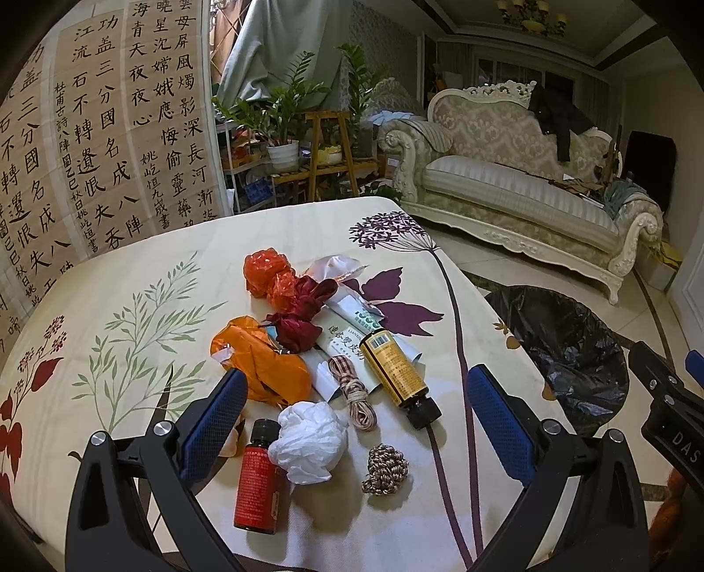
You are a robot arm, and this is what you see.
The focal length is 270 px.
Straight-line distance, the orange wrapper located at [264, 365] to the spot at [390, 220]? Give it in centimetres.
29.6 centimetres
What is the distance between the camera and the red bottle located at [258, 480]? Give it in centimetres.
11.3 centimetres
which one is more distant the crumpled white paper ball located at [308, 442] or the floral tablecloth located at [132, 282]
The floral tablecloth
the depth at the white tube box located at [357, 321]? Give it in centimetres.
21.0 centimetres
